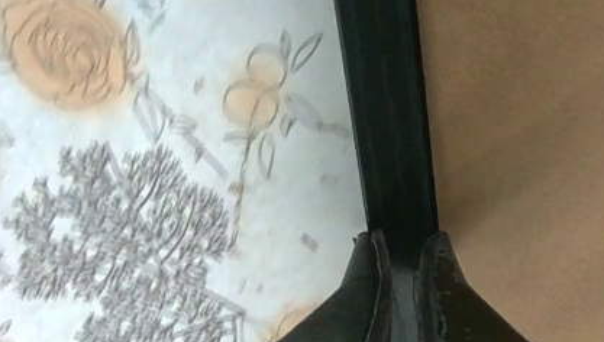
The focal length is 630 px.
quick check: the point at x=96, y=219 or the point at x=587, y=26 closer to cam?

point at x=587, y=26

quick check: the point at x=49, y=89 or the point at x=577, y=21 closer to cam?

point at x=577, y=21

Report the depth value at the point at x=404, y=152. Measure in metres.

0.142

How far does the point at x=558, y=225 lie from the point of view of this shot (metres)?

0.148

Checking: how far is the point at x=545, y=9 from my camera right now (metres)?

0.130

